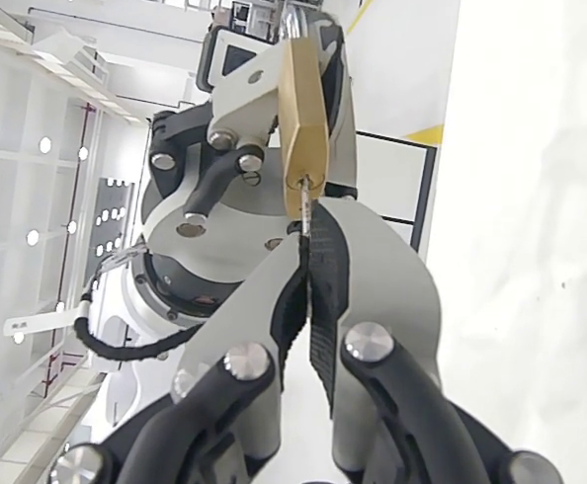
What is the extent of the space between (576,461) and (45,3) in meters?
6.16

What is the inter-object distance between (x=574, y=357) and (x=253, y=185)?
0.22 metres

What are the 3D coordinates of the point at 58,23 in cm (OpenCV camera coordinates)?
(-259.3, -245.8, 507.9)

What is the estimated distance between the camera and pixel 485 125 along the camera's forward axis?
0.40 metres

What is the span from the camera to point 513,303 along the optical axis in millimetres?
341

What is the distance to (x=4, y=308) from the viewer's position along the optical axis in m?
5.84

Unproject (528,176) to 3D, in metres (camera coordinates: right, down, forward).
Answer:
(0.172, -0.048, 0.339)

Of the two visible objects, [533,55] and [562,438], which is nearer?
[562,438]

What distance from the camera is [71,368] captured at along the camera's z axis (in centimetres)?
686.8

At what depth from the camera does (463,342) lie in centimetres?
40.5

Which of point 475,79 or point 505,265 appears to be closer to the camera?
point 505,265

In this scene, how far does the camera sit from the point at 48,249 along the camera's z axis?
6.68m

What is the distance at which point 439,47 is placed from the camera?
2281mm

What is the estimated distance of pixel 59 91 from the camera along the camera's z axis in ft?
20.64

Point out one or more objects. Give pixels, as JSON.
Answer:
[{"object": "key", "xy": [299, 209]}]

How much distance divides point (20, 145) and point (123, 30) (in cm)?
198.7

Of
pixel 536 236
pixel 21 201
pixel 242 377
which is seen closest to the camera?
pixel 242 377

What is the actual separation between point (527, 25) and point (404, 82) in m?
2.50
